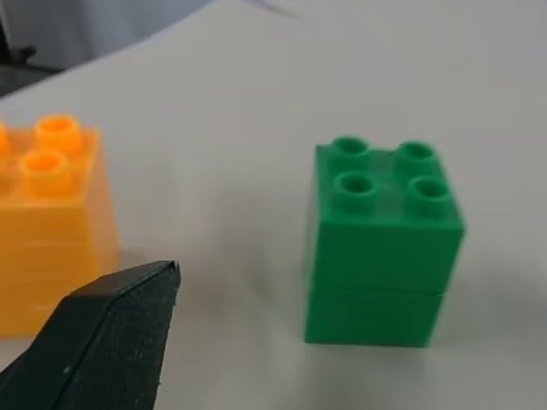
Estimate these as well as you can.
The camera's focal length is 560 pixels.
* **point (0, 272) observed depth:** 0.129 m
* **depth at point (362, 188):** 0.129 m
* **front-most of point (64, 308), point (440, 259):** point (64, 308)
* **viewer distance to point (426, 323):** 0.134 m
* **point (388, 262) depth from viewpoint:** 0.125 m
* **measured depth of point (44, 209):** 0.121 m
